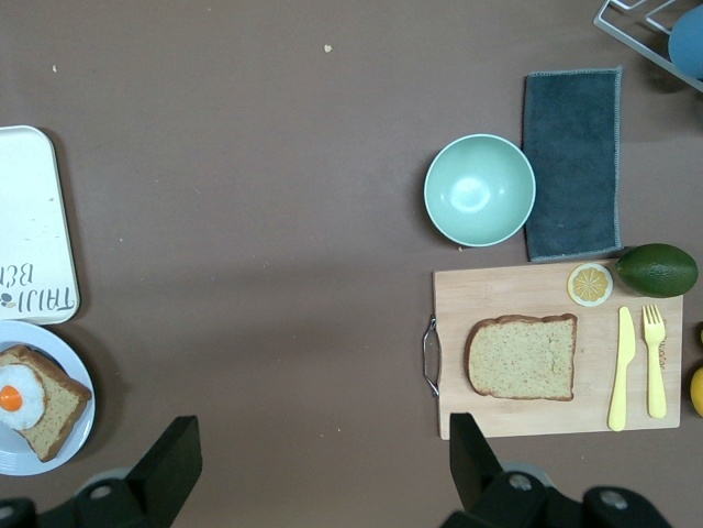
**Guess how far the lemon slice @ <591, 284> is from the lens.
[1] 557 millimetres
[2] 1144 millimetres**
1

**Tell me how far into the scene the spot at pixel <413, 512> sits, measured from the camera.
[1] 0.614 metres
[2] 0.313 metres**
1

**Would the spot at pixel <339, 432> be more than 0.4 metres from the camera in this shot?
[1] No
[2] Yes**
2

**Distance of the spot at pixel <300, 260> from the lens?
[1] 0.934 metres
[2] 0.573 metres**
2

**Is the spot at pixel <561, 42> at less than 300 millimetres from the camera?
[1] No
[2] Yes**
1

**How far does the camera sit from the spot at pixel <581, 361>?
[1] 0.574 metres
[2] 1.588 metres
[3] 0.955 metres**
1

